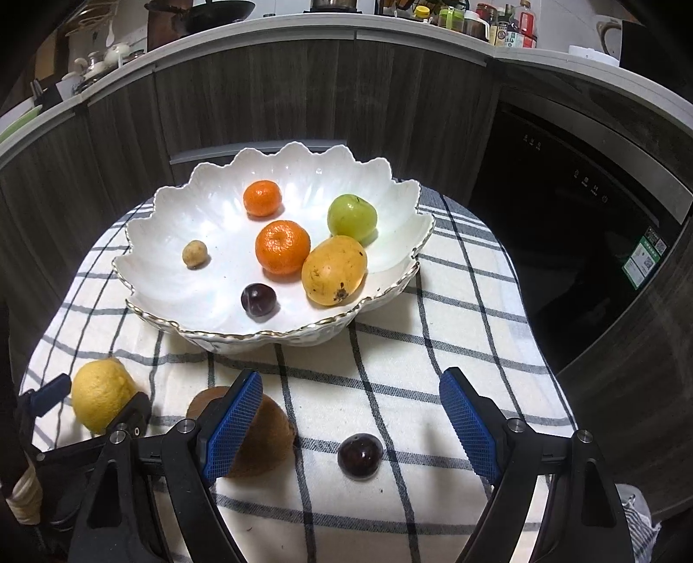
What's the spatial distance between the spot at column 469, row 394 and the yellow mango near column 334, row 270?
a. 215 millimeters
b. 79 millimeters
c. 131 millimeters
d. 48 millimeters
c
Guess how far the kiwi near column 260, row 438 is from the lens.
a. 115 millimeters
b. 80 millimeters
a
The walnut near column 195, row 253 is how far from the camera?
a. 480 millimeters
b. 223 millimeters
b
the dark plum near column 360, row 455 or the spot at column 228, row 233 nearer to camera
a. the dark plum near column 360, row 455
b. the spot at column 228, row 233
a
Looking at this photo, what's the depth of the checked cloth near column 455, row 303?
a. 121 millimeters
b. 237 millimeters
b
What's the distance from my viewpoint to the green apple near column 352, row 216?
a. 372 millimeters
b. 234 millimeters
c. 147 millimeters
b
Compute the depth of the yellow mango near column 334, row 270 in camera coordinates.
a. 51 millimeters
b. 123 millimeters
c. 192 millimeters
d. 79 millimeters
c
